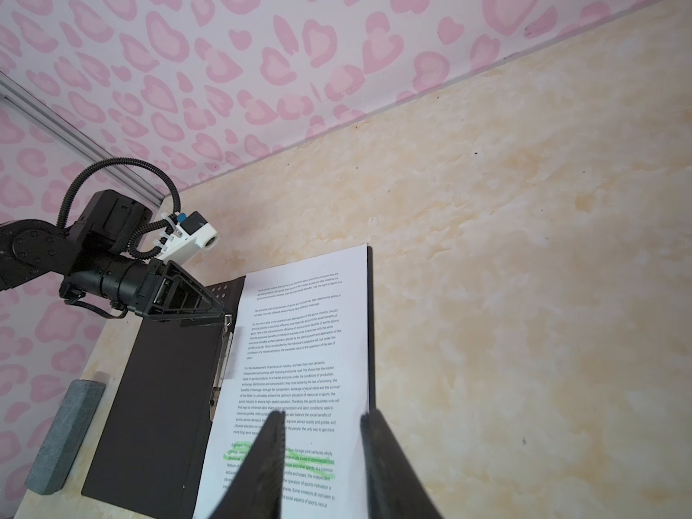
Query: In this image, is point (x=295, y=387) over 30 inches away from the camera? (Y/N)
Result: N
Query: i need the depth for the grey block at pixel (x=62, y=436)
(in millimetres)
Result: 454
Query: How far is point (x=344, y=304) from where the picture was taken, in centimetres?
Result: 36.5
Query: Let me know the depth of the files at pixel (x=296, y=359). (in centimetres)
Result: 36.1
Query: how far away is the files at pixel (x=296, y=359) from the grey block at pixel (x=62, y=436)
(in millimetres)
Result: 461
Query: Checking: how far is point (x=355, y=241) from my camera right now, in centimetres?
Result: 40.7
